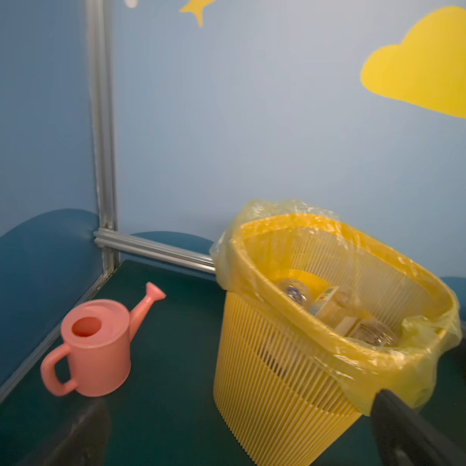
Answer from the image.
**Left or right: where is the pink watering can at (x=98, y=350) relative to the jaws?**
left

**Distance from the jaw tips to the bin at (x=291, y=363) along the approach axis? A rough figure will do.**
About 13 centimeters.

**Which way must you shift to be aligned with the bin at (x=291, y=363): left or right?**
Right.

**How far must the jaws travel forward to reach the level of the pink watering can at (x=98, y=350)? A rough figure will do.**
The pink watering can at (x=98, y=350): 22 centimeters.

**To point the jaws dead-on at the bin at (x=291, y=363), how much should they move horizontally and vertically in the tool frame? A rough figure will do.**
In the tool frame, pointing the fingers straight at the bin at (x=291, y=363) calls for a shift of 6 centimeters to the right and 12 centimeters down.

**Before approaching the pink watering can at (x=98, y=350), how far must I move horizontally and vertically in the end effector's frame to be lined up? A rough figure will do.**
Move 19 centimeters to the left and 20 centimeters down.

